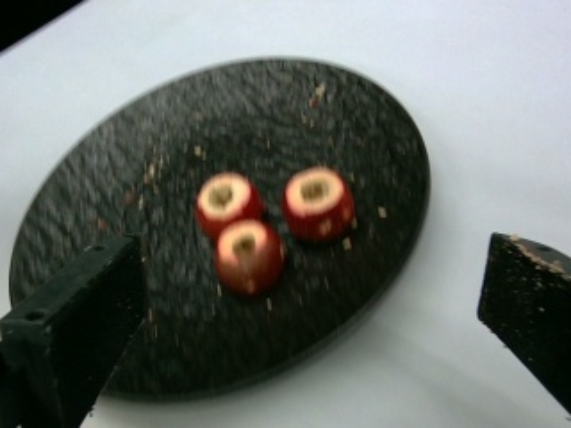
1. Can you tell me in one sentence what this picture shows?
Three small, rounded red objects with pale tops sit close together on a dark, textured round plate on a white surface, with dark gripper fingers at the left and right edges.
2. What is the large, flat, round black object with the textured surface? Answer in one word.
Plate
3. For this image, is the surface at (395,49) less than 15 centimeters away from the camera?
Nope
